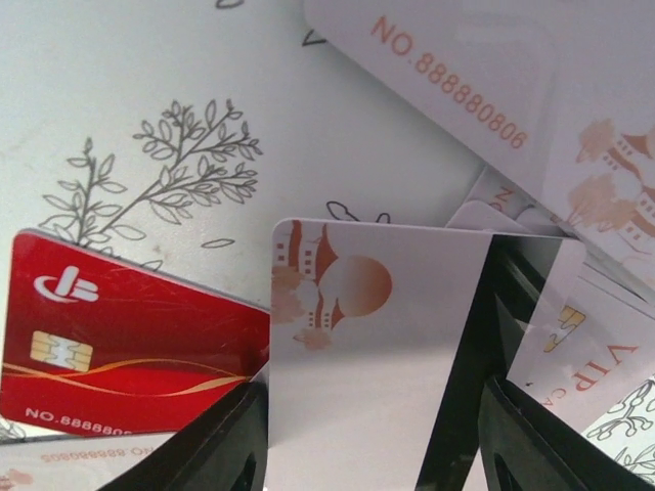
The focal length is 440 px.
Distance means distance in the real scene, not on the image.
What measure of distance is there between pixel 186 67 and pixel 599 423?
4.65 inches

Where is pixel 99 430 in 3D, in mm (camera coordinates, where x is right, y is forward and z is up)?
(-53, 107, -43)

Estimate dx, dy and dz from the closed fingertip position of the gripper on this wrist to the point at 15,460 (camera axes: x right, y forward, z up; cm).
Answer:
(-8.6, 1.9, -1.7)

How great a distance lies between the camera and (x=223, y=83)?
0.07 m

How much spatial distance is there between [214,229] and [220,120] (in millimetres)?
19

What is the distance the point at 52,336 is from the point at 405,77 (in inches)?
3.26

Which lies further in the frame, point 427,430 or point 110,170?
point 427,430

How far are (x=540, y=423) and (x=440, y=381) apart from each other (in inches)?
0.97

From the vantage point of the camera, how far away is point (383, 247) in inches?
2.94

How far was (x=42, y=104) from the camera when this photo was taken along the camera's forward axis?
0.222 feet

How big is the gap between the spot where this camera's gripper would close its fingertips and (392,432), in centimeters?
1.0

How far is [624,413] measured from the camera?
0.10 m

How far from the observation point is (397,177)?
71mm

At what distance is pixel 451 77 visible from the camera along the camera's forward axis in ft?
0.20

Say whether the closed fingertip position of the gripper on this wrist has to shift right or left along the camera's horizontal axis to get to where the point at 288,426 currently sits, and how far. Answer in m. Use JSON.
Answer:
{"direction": "left", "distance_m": 0.020}

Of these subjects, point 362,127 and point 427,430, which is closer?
point 362,127

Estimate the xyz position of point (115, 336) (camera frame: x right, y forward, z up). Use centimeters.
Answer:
(-4.2, 9.1, -1.8)

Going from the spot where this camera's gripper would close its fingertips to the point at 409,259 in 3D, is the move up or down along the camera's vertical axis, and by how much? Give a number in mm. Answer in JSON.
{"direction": "up", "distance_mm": 32}

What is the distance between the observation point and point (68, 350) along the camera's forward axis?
0.09m

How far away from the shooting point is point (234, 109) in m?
0.07

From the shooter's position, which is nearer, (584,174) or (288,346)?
(584,174)

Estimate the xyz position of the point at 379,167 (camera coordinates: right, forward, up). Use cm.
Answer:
(0.8, 7.0, 1.2)

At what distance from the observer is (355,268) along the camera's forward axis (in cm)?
7.7

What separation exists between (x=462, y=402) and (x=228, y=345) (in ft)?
0.17
